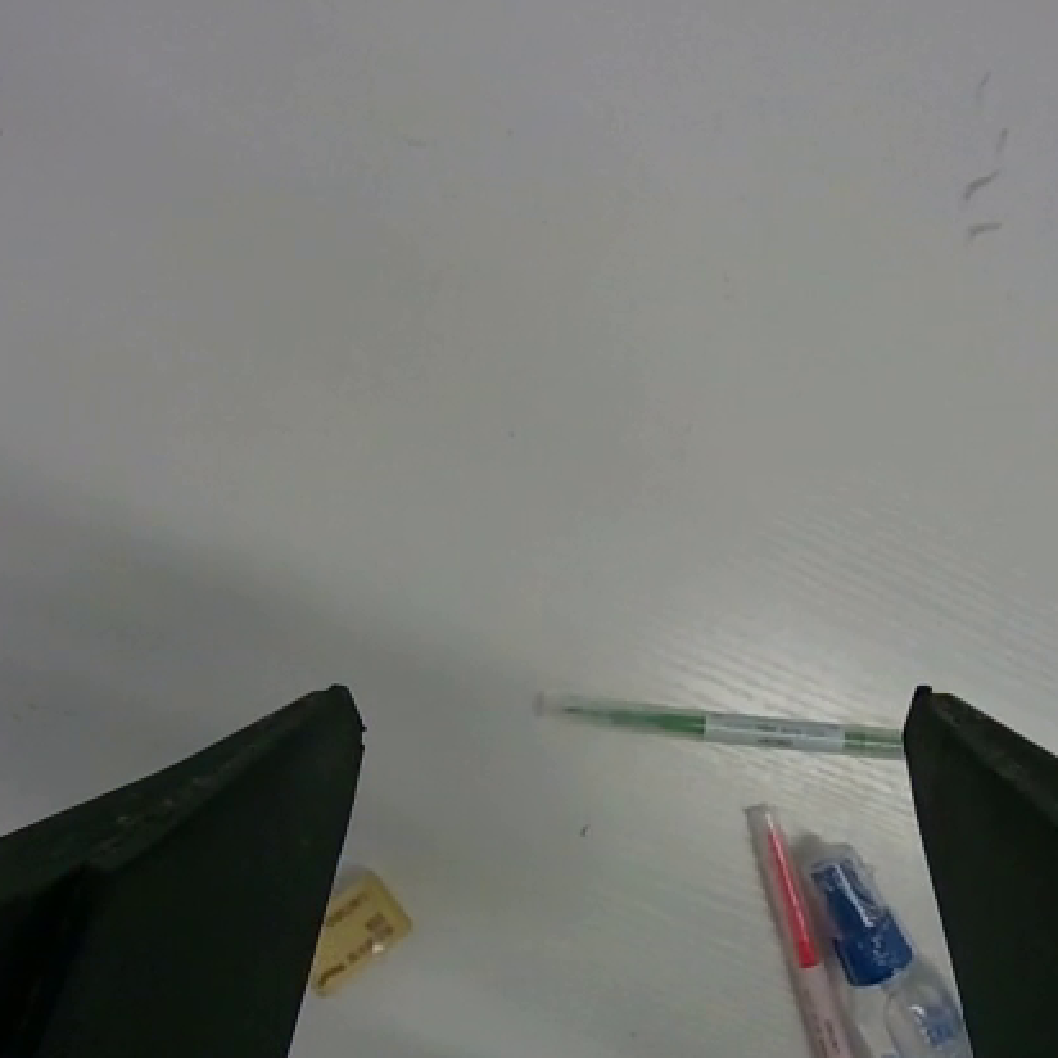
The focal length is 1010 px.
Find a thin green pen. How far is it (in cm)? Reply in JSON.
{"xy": [650, 717], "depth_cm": 33.4}
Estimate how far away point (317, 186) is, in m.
0.333
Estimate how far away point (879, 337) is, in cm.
36.0
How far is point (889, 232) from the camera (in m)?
0.365
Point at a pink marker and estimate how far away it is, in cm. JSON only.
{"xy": [833, 1051], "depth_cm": 32.8}
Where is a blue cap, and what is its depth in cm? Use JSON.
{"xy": [874, 948], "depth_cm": 31.5}
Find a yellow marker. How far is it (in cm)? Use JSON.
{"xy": [365, 920], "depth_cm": 30.7}
